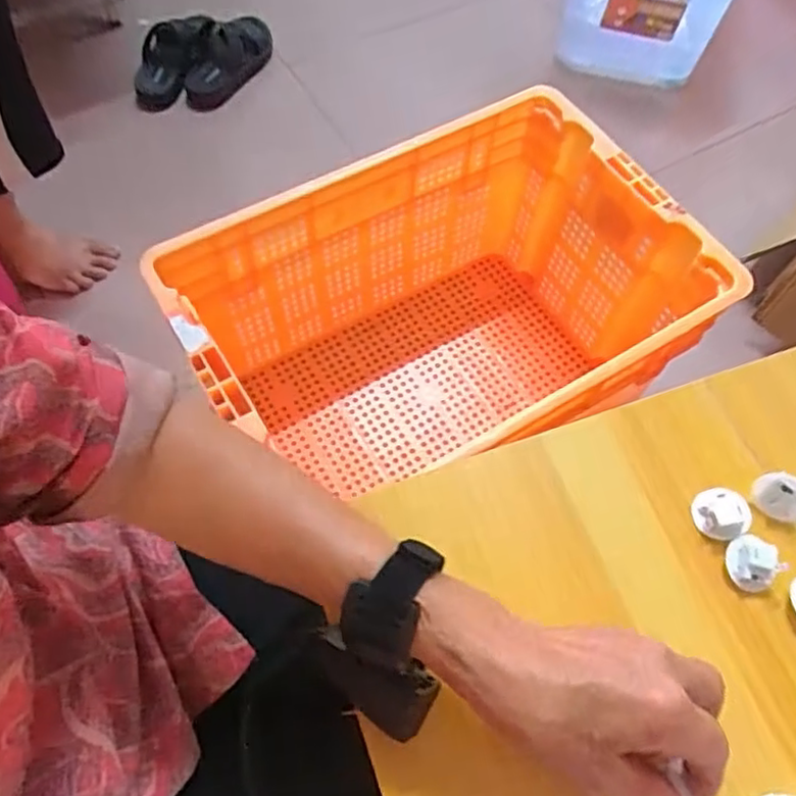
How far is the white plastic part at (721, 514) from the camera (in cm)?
41.9
